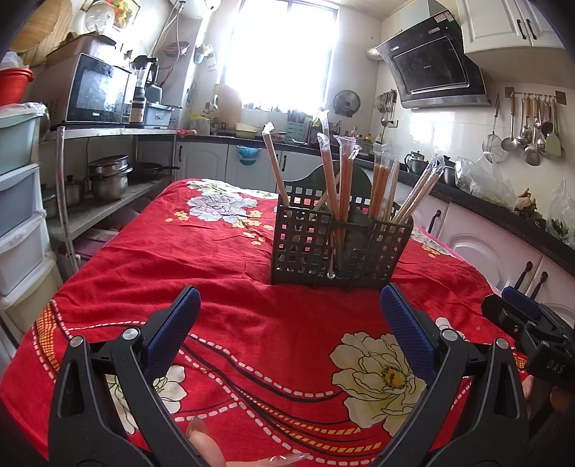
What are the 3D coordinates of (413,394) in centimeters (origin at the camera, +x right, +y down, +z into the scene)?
(11.4, 14.9, 13.3)

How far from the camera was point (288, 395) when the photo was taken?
0.448ft

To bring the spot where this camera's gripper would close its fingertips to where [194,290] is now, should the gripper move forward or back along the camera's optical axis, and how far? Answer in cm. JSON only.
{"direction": "back", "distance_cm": 2.5}

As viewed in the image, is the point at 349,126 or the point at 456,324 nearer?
the point at 456,324

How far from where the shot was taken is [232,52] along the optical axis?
1.738 meters

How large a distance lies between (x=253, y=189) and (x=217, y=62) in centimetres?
144.3

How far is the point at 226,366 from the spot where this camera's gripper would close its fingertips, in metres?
0.097

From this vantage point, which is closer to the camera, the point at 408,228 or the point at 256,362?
the point at 256,362

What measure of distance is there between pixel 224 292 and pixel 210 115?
1.985 metres

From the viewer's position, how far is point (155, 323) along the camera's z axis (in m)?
0.073

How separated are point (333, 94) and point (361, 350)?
2.366m

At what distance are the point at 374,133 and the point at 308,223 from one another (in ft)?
7.164

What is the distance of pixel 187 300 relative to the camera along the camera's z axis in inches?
3.75

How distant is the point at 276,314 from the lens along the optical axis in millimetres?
223

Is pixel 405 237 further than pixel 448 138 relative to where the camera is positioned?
No

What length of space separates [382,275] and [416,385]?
0.167 meters

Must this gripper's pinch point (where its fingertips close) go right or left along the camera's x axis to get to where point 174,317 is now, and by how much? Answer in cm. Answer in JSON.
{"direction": "left", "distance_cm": 4.8}

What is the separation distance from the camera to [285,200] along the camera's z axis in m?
0.245

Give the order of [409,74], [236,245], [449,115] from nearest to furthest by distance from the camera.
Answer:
[236,245] → [449,115] → [409,74]

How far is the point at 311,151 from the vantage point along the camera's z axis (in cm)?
164.4

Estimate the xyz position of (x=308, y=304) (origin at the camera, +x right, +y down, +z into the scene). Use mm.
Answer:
(24, 86, 244)

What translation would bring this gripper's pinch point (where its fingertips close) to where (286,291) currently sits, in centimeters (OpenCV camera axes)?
(0.0, 4.0, 12.7)

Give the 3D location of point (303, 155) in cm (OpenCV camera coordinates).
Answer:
(12.9, -57.0, 164.4)

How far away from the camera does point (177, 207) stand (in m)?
0.448

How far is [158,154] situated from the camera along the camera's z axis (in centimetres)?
144.7

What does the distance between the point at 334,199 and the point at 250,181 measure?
1498mm

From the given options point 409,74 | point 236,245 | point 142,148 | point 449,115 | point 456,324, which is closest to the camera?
point 456,324
